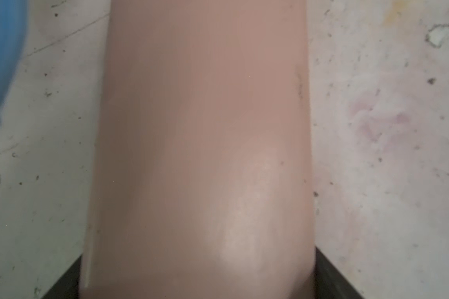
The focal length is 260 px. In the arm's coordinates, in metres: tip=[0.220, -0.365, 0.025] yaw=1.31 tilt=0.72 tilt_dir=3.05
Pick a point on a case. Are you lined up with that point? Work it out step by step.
Case: at (201, 87)
Where the gripper would land if lowered straight down: (198, 263)
Gap right in the image ≈ 0.005 m
Gap up in the image ≈ 0.053 m
Image right, in the arm's axes = (cos(yaw), sin(yaw)) = (cos(1.31), sin(1.31)) = (0.258, 0.966)
Image up, in the arm's axes = (-sin(yaw), cos(yaw)) = (-0.966, 0.258)
Move = gap right × image right + gap up × image up = 0.005 × (0.258, 0.966) + 0.053 × (-0.966, 0.258) = (-0.050, 0.019) m
Target = tip + move = (0.220, -0.365) + (-0.050, 0.019) = (0.170, -0.346) m
Distance to move = √((-0.050)² + 0.019²) = 0.053 m
Lined up (within 0.02 m)? 0.053 ≥ 0.02, so no
